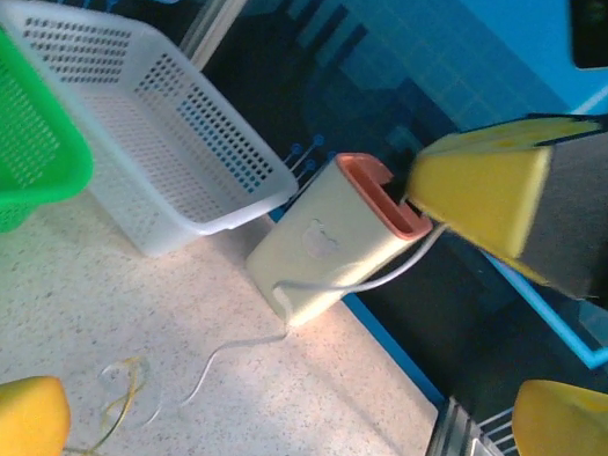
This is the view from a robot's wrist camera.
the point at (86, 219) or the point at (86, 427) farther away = The point at (86, 219)
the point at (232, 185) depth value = 672 mm
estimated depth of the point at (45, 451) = 84 mm
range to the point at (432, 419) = 673 mm
